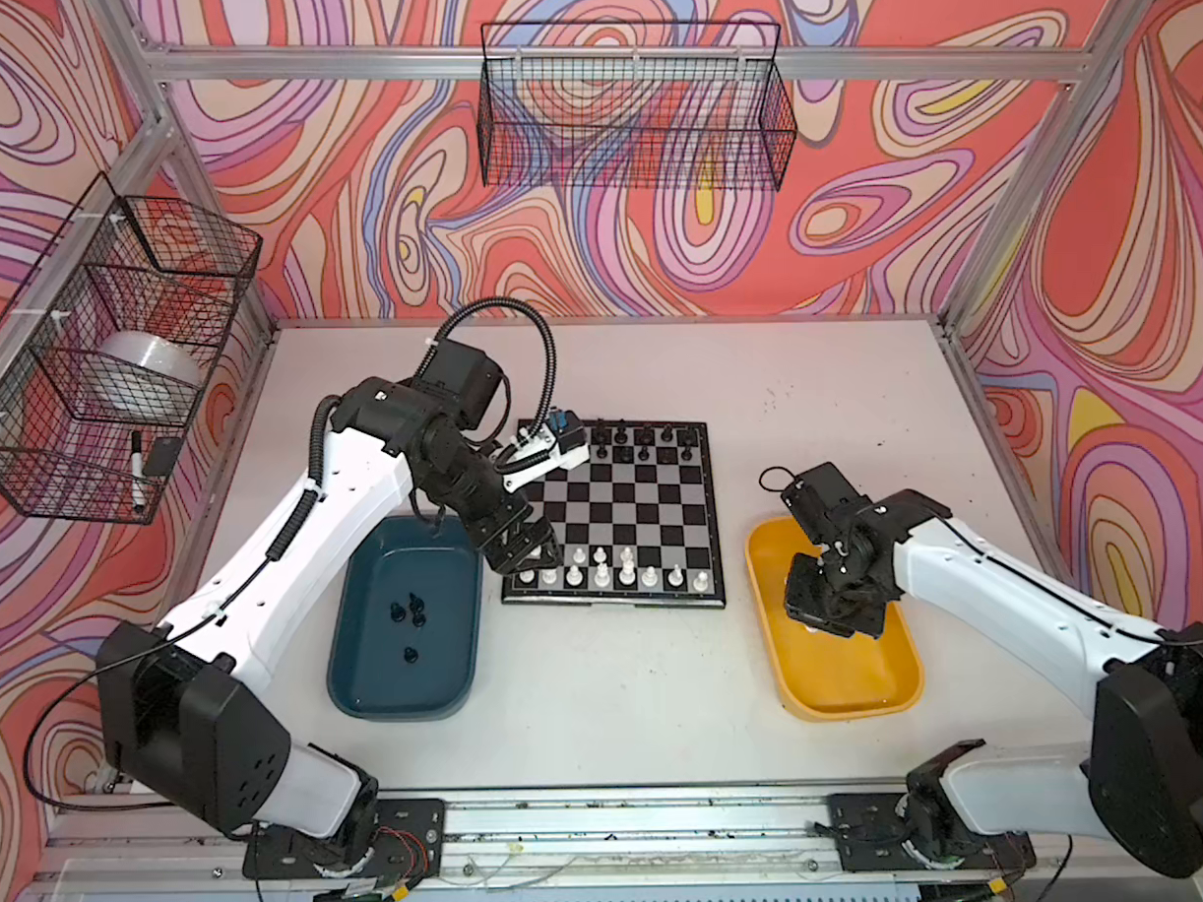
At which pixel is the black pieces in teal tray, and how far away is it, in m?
(417, 612), 0.892 m
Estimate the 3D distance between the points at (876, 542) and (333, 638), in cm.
59.2
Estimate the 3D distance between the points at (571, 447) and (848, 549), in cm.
26.6
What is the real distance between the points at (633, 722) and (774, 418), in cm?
51.0
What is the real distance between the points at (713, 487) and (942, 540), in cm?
45.5
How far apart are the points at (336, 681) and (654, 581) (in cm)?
38.9
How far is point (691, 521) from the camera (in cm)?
98.3
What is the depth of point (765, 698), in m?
0.844
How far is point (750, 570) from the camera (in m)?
0.883
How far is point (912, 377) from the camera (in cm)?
117.0
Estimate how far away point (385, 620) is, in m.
0.896
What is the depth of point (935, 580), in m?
0.572
